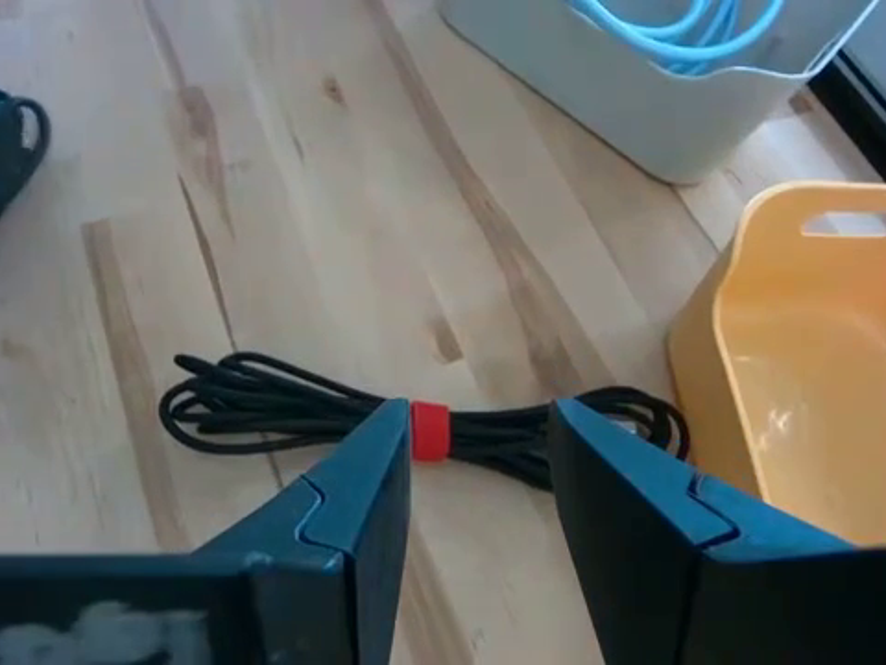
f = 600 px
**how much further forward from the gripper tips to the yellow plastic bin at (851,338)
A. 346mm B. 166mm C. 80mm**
B

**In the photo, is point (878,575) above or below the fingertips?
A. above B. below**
B

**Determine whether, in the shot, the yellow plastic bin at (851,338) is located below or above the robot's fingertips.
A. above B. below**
A

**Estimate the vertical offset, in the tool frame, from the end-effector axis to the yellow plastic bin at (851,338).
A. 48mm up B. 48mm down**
B

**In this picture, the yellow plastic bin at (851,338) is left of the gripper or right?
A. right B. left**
A

